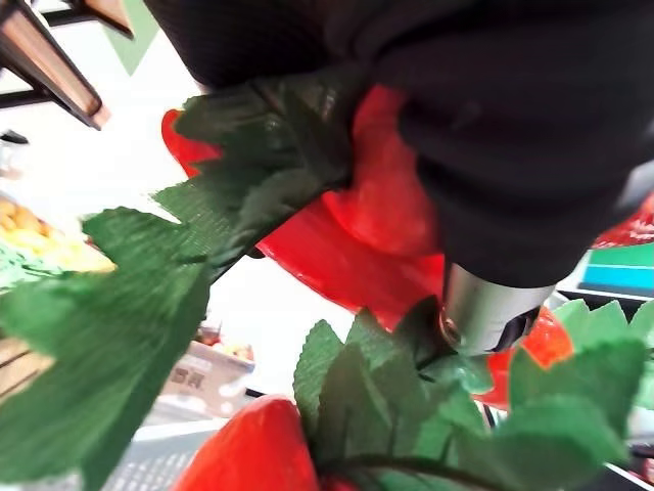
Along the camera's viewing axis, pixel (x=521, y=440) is 10 centimetres out.
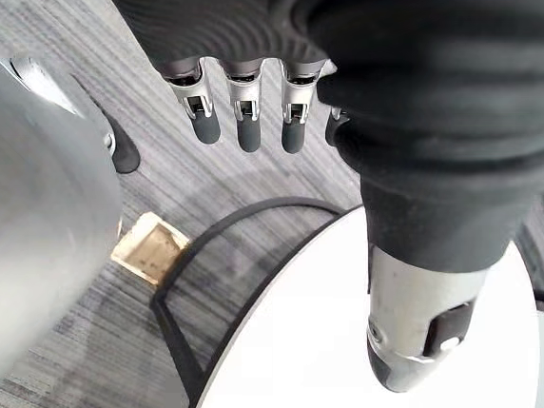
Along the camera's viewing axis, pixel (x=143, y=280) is 54 centimetres out.
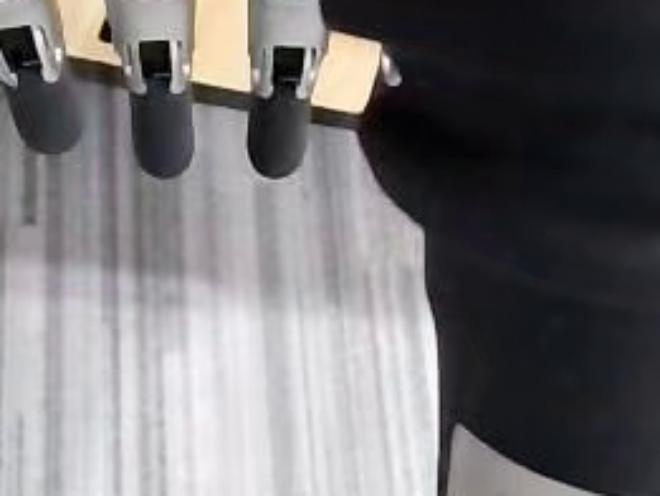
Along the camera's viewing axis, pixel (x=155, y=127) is 18 centimetres out.
